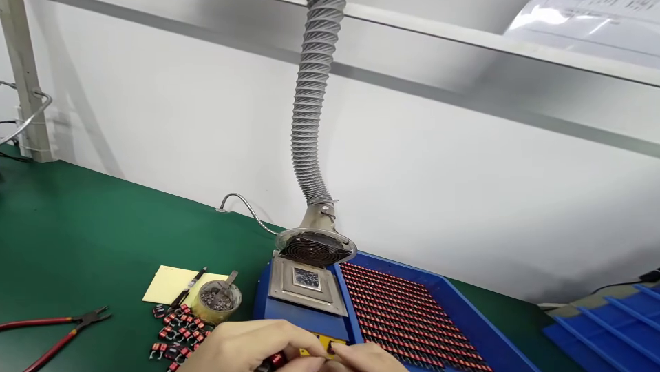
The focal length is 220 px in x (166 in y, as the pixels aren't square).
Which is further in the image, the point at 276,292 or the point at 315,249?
the point at 315,249

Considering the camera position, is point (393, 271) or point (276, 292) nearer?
point (276, 292)

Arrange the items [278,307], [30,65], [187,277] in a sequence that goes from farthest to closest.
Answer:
[30,65] → [187,277] → [278,307]

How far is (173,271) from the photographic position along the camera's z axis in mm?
360

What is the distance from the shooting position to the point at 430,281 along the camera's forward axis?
30.41 inches

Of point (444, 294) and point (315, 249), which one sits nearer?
point (315, 249)

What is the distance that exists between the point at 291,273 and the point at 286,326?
0.310 meters

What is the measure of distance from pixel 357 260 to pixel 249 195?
0.475 m

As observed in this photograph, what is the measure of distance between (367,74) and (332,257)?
1.944 feet

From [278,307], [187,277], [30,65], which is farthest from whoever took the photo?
[30,65]

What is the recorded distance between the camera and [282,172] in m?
0.803

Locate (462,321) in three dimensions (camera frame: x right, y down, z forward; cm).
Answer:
(32.0, 45.7, 63.5)

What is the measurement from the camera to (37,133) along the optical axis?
0.497 metres

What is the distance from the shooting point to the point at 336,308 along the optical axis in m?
0.377

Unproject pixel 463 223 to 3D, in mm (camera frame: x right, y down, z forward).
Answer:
(400, 168, 872)

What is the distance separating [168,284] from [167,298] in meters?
0.041

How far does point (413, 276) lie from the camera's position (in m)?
0.770

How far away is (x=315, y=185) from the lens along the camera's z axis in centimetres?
63.0

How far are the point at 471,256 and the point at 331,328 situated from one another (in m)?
0.756

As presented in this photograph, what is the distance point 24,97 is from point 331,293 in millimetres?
1136

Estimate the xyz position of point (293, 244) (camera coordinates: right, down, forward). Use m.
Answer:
(-0.074, 0.167, 0.456)

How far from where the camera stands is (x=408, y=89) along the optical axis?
0.675 metres

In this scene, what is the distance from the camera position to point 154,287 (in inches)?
11.81
